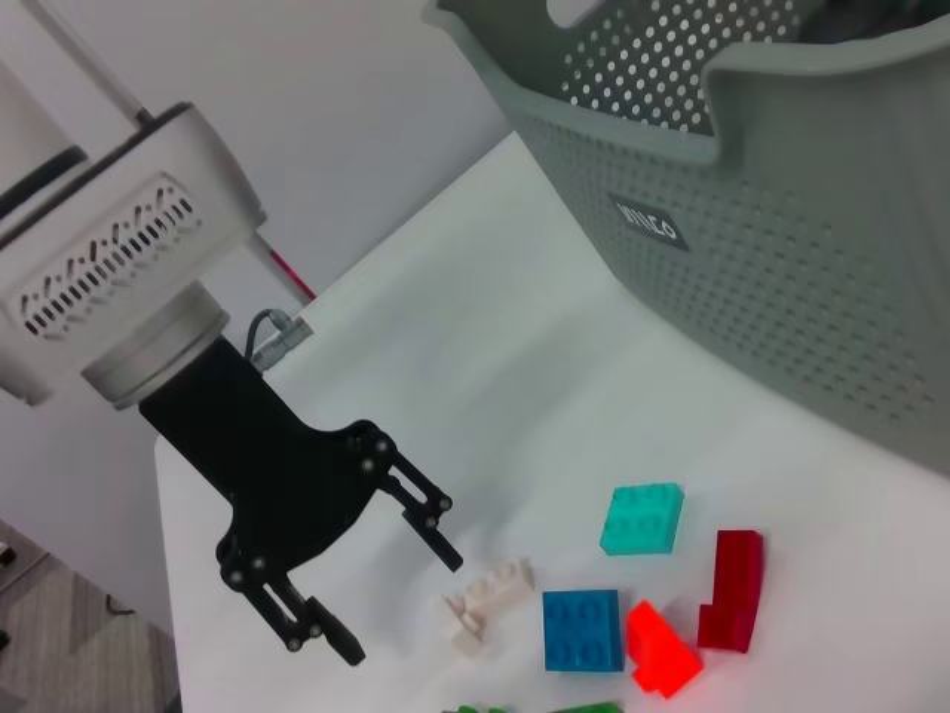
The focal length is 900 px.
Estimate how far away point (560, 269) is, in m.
0.59
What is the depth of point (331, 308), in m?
0.77
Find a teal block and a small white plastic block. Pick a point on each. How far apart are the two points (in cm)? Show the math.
Teal block: at (641, 523), depth: about 38.6 cm
Small white plastic block: at (499, 590), depth: about 41.5 cm
Difference in the image plane: about 7.0 cm
Depth difference = 41.5 - 38.6 = 2.9 cm
Straight-line distance = sqrt(difference in the image plane^2 + depth difference^2) = sqrt(7.0^2 + 2.9^2) = 7.6 cm
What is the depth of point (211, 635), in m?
0.54
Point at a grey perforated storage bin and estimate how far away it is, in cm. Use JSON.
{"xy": [780, 226], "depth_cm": 27.7}
